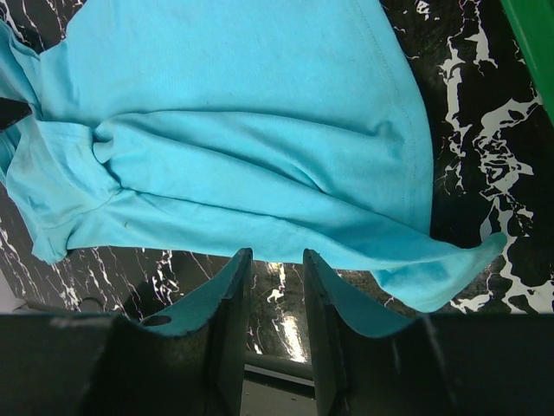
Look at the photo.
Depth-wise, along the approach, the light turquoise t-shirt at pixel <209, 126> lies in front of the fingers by 14.7 centimeters.
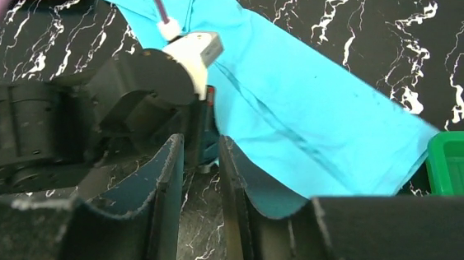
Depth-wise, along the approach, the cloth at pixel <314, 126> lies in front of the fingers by 17.1 centimeters.
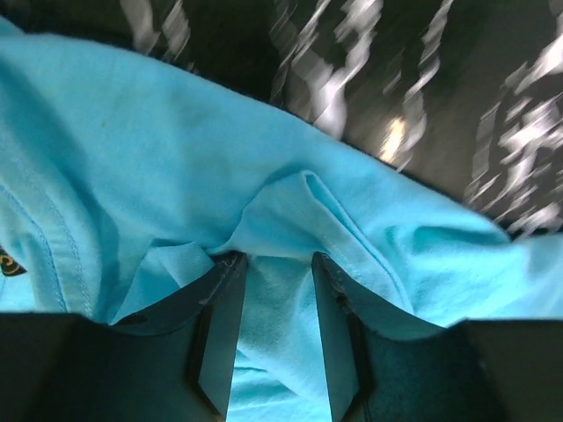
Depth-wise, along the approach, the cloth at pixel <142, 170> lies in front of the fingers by 1.0 centimeters.
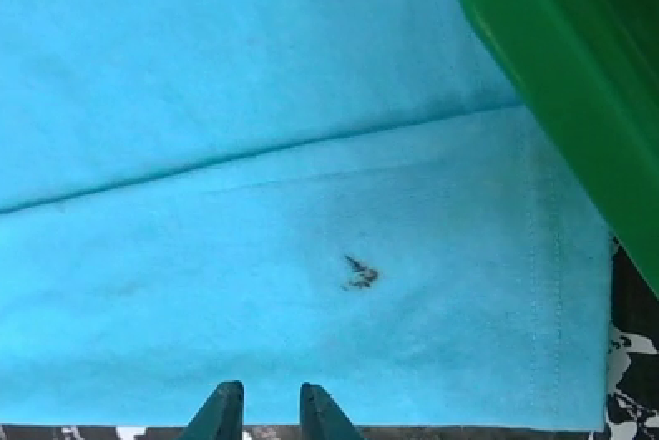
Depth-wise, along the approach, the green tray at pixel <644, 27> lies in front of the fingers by 5.7 centimeters.
